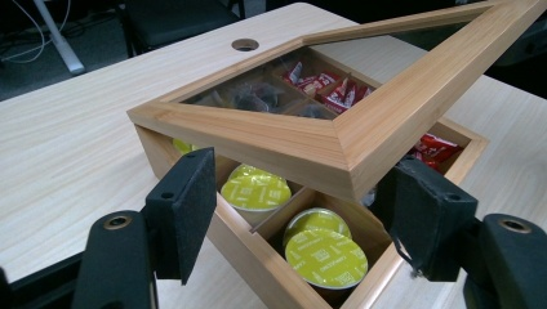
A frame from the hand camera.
Find the true width of the lid at column 325, row 256.
[1] 51.6 cm
[2] 5.3 cm
[3] 24.1 cm
[4] 11.3 cm
[2]
